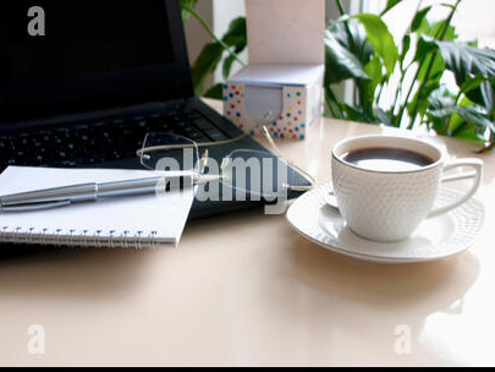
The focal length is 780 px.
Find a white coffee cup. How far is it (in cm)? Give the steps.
Pixel: (394, 189)
Edge pixels: (335, 195), (480, 179)
Apparent size = √((480 - 335)² + (195 - 179)²) = 146 px
Real size ≈ 9.8 cm
Distance = focal length × real size / apparent size = 780 × 9.8 / 146 = 52.4 cm
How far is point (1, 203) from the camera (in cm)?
54.9
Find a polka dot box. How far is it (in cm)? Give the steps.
Pixel: (275, 98)
Edge pixels: (224, 100), (322, 96)
Apparent size = √((322 - 224)² + (100 - 96)²) = 98 px
Real size ≈ 9.2 cm
Distance = focal length × real size / apparent size = 780 × 9.2 / 98 = 73.2 cm
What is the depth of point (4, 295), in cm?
52.3
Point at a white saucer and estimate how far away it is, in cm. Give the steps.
Pixel: (388, 253)
Edge pixels: (290, 224), (476, 236)
Apparent size = √((476 - 290)² + (236 - 224)²) = 186 px
Real size ≈ 13.1 cm
Distance = focal length × real size / apparent size = 780 × 13.1 / 186 = 54.9 cm
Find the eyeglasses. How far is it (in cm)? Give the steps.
Pixel: (229, 167)
Edge pixels: (139, 149), (314, 181)
Apparent size = √((314 - 139)² + (181 - 149)²) = 178 px
Real size ≈ 14.2 cm
Distance = focal length × real size / apparent size = 780 × 14.2 / 178 = 62.2 cm
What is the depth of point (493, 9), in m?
0.931
